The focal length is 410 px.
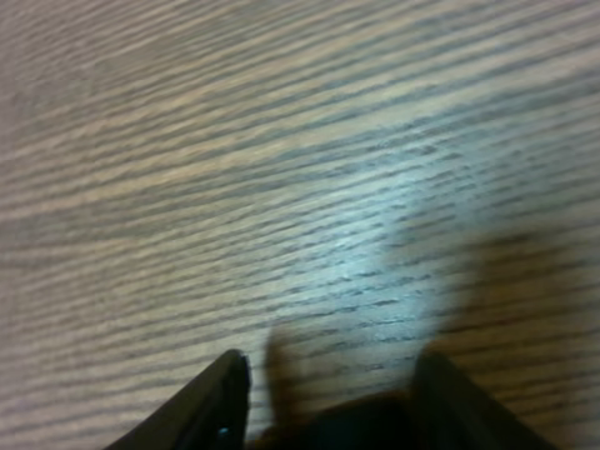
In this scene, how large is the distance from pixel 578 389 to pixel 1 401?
0.553 ft

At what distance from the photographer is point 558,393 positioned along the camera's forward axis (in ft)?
0.282

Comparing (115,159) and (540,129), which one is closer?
(540,129)

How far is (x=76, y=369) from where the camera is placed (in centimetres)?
13.0

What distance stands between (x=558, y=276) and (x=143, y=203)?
0.115 meters

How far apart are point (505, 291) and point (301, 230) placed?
0.053 m

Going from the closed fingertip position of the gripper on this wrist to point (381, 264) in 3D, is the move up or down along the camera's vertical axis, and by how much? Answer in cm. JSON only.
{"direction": "up", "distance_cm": 2.5}

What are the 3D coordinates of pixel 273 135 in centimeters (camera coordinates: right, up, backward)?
(-0.7, 2.5, -11.4)

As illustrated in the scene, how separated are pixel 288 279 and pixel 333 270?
13 millimetres

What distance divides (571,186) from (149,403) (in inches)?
4.97

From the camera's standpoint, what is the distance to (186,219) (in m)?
0.121

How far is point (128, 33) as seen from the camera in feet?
0.440

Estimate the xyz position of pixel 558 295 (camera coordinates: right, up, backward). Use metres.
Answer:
(0.059, -0.016, -0.087)

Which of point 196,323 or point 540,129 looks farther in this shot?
point 196,323

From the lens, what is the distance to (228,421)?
0.081 metres

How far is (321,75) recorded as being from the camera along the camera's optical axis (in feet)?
0.363

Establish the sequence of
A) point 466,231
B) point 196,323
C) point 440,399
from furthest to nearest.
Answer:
point 196,323 > point 466,231 > point 440,399

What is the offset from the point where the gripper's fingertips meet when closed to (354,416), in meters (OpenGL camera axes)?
(0.006, -0.014, -0.006)

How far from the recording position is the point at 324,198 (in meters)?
0.108

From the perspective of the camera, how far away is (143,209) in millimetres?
127

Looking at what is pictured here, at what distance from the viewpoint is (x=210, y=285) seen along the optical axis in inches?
4.61

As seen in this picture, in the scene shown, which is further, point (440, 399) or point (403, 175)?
point (403, 175)

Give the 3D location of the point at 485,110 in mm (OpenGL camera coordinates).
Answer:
(45, 28, -96)

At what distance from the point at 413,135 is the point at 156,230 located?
0.079 metres

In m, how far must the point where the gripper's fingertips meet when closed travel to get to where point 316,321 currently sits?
0.015

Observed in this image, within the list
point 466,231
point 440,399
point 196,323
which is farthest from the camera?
point 196,323

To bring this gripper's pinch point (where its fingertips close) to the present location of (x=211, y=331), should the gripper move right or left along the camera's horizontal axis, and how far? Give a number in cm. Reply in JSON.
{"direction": "left", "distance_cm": 3.2}
